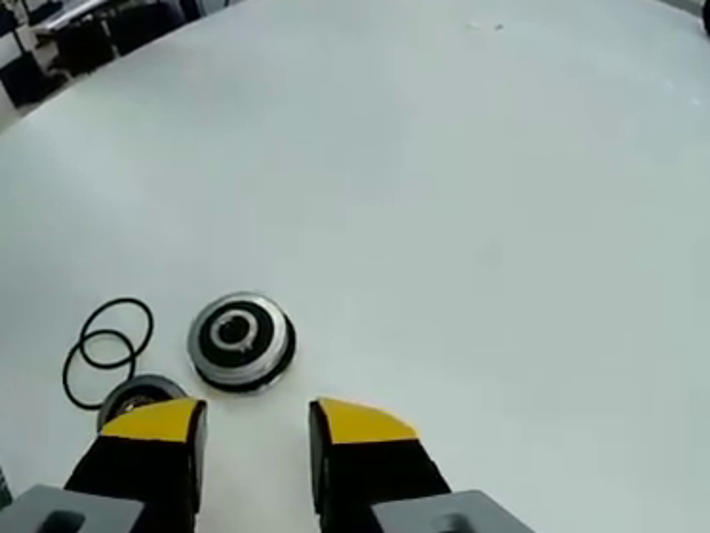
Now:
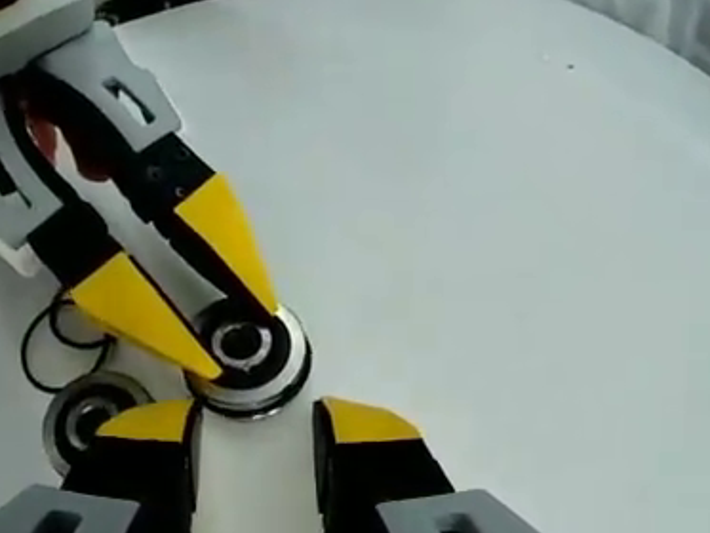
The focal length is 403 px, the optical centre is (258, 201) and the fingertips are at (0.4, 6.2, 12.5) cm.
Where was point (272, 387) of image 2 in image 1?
[262, 361]
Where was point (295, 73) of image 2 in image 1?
[246, 95]
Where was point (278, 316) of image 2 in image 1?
[259, 304]
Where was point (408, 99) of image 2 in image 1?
[352, 96]
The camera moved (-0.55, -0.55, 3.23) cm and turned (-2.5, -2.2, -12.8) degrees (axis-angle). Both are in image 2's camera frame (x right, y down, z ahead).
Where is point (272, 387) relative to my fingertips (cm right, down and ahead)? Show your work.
In image 1: (262, 361)
Lens distortion: too large to triangulate
Depth ≈ 11.6 cm
Right of the camera ≈ 0.4 cm
Down from the camera ≈ 5.8 cm
From the fingertips = (right, down, depth) - fingertips = (0.4, 5.8, 11.6) - (0.4, 6.2, 12.5) = (0.0, -0.4, -0.9) cm
Would the fingertips close on that exact spot? yes
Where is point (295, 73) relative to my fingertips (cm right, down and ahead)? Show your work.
In image 1: (246, 95)
Lens distortion: small
With the camera's turn undone = (246, 95) rotated by (2.5, 2.2, 12.8) degrees = (287, 78)
Parallax in x = 287 - 295 = -8 px, too small to triangulate
Depth ≈ 32.3 cm
Right of the camera ≈ 3.1 cm
Down from the camera ≈ -10.7 cm
From the fingertips = (right, down, depth) - fingertips = (3.1, -10.7, 32.3) - (0.4, 6.2, 12.5) = (2.7, -16.9, 19.8) cm
Would the fingertips close on that exact spot? no
